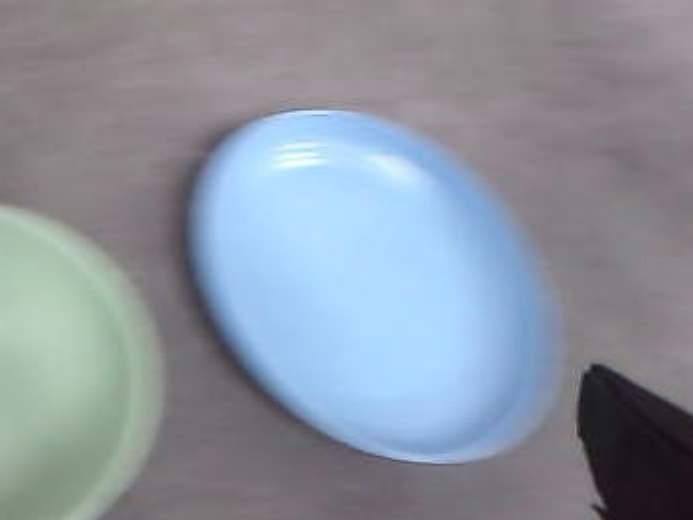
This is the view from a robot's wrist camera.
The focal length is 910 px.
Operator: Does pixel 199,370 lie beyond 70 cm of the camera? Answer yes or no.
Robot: no
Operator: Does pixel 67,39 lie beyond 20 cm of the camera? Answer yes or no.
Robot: yes
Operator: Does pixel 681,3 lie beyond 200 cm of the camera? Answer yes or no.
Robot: no
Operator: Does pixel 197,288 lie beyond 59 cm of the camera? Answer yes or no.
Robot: no
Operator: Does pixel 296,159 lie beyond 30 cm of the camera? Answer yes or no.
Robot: yes
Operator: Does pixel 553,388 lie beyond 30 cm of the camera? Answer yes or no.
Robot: yes
